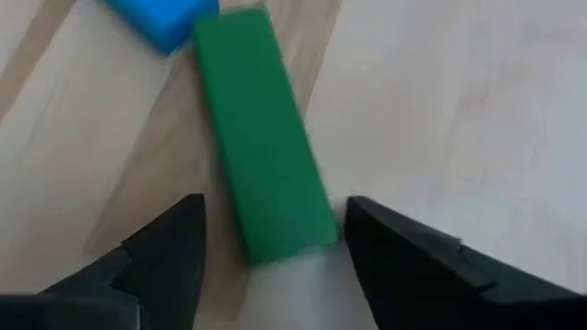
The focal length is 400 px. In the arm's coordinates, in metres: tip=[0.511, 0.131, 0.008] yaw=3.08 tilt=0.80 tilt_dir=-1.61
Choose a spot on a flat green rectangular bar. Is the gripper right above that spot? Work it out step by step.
Flat green rectangular bar: pixel (263, 148)
Where the gripper would land: (285, 210)
Offset right in the picture ≈ -0.006 m
Offset up in the picture ≈ 0.014 m
Picture right, in the arm's axes = (cos(yaw), sin(yaw)) = (cos(3.08), sin(3.08)) = (-0.998, 0.062)
Picture up, in the arm's axes = (-sin(yaw), cos(yaw)) = (-0.062, -0.998)
Move = offset right × picture right + offset up × picture up = -0.006 × (-0.998, 0.062) + 0.014 × (-0.062, -0.998) = (0.005, -0.014) m
Goal = tip + move = (0.511, 0.131) + (0.005, -0.014) = (0.516, 0.117) m
Distance to move = √(0.005² + (-0.014)²) = 0.015 m
Lined up (within 0.02 m)? 0.015 < 0.02, so yes
